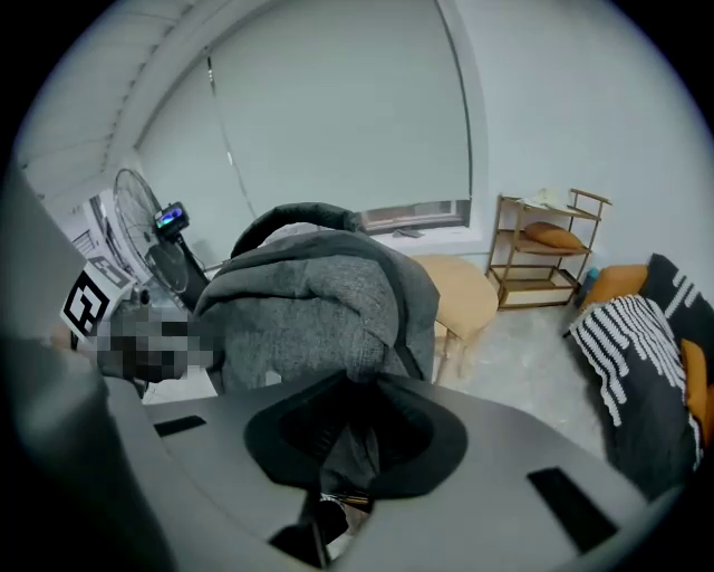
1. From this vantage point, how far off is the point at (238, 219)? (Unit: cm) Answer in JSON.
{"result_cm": 153}
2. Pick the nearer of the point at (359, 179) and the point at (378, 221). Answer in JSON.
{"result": "point at (359, 179)"}
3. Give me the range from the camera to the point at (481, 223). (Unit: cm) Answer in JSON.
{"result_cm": 112}
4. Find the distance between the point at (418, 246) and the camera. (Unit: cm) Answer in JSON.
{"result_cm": 125}
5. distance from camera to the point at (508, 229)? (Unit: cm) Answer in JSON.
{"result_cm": 102}
